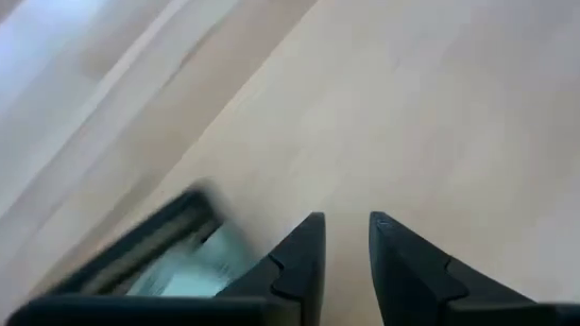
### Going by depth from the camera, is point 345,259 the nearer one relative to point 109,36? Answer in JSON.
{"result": true}

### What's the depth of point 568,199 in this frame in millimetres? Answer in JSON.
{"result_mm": 184}

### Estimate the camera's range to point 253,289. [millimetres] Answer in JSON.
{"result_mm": 60}

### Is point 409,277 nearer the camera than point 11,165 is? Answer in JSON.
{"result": true}

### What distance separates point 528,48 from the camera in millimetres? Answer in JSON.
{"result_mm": 209}

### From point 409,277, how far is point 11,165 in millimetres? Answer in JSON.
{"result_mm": 298}

